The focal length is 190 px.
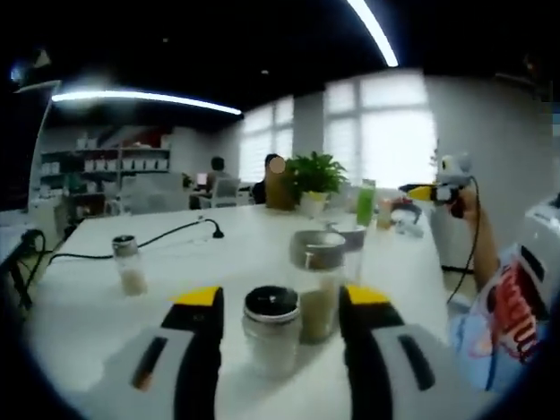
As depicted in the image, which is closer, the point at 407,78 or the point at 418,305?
the point at 418,305

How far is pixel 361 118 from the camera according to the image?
227.4 cm

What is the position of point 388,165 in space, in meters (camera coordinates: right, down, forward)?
(1.418, -0.580, 2.111)

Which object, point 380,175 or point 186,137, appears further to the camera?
point 186,137

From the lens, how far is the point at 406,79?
1.661m

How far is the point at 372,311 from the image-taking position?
3.04 inches

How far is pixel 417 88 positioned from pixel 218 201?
3.256m

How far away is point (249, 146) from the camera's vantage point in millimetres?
4042

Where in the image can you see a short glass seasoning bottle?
(271, 335)

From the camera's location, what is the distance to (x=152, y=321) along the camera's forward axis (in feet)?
0.542

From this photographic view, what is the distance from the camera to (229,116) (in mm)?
4599

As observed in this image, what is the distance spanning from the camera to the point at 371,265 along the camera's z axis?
0.371 meters

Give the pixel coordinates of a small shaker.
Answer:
[128, 266]

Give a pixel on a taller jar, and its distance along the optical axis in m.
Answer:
(319, 281), 0.158 m

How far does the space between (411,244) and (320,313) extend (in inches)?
20.38

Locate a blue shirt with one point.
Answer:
[506,306]

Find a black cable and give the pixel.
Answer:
[168, 233]

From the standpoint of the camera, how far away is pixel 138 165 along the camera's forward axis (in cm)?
355.7

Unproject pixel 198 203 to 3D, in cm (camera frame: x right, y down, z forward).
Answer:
(-132.0, -9.6, 283.6)

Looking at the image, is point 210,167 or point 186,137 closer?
point 186,137

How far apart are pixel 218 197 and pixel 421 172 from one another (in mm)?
2740

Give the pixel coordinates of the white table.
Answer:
[99,324]

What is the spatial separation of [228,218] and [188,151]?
468.4 centimetres
